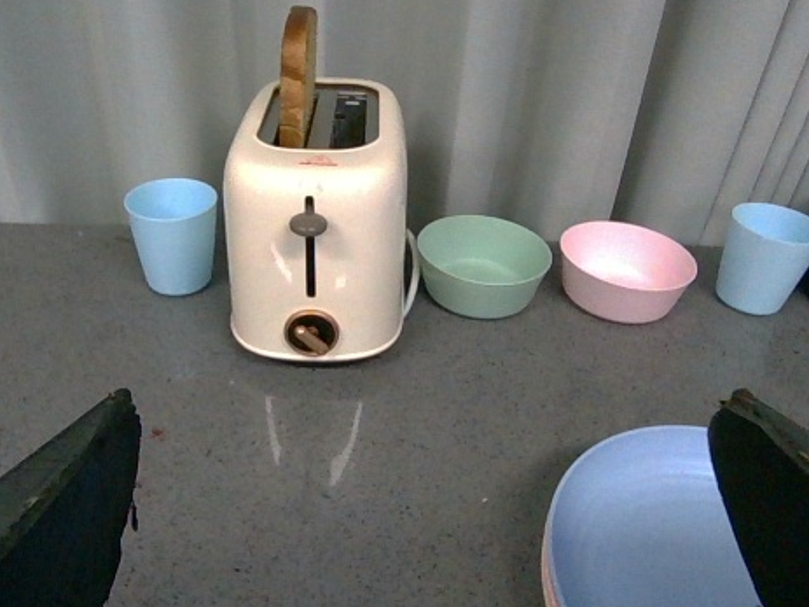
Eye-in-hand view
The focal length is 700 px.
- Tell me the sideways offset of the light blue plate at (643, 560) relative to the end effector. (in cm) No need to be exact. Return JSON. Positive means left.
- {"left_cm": -15}
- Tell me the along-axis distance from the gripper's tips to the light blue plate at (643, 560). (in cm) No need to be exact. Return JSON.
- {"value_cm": 18}
